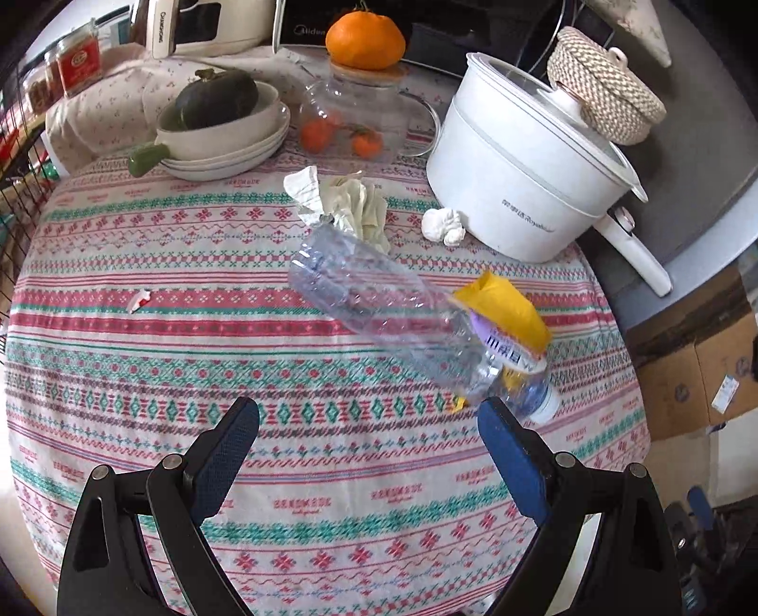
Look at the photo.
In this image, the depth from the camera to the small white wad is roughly 0.289 meters.
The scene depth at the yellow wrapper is 0.230 meters.
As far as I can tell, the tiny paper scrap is 0.204 meters from the camera.
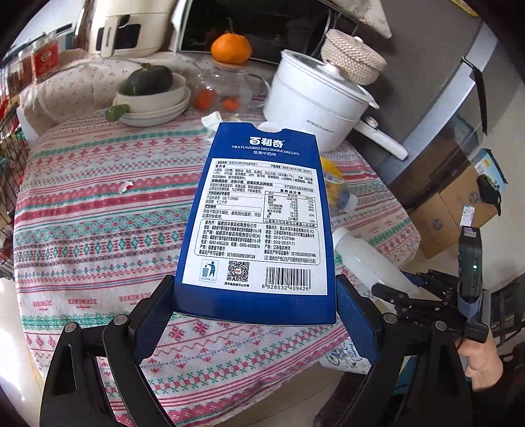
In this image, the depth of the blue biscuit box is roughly 0.114 meters.
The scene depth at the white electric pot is 0.334 meters.
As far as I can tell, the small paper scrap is 0.256 meters from the camera.
